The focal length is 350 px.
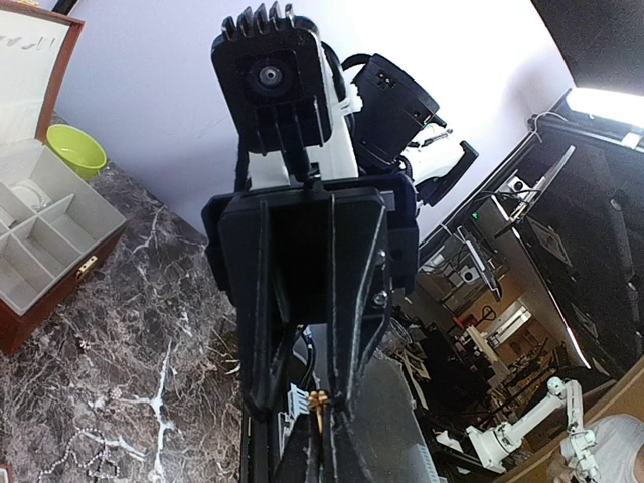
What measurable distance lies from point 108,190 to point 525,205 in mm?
856

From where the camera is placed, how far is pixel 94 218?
15.41 inches

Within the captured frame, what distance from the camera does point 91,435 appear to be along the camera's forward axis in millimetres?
226

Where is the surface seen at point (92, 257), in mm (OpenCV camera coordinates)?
(-233, 15, 313)

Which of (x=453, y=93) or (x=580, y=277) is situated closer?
(x=453, y=93)

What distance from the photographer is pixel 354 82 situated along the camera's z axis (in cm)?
20.0

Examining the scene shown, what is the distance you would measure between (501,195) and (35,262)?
89.8 cm

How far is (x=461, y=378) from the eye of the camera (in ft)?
10.314

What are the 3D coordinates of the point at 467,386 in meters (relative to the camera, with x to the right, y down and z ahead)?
(1.616, 1.513, 3.173)

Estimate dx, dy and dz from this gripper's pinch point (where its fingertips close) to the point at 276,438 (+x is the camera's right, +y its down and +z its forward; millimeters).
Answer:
(-51, 200, 308)

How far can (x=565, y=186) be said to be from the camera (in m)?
3.109

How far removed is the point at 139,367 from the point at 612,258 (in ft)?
14.269

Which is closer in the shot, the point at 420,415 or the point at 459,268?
the point at 420,415

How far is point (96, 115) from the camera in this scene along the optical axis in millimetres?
619

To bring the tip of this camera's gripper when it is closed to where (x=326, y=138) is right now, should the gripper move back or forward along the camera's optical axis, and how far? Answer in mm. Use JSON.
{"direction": "forward", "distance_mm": 32}

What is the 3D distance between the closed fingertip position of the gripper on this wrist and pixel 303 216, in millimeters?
80

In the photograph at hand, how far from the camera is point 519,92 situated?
2.161ft

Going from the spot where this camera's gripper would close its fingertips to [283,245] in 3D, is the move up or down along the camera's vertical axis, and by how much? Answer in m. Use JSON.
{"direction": "up", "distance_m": 0.053}

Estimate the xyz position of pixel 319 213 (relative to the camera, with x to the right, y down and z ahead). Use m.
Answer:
(0.002, -0.012, 0.138)

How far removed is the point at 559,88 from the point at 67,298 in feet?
3.468

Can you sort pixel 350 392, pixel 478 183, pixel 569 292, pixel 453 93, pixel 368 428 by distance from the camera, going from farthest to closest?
pixel 569 292
pixel 478 183
pixel 453 93
pixel 368 428
pixel 350 392

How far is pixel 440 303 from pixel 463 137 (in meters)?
4.230

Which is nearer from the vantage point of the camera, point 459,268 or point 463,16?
point 463,16

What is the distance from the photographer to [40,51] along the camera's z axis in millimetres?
270

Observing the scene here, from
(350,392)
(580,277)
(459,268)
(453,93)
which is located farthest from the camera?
(580,277)

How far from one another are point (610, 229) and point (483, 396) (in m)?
2.283

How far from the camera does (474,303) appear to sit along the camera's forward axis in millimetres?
4526
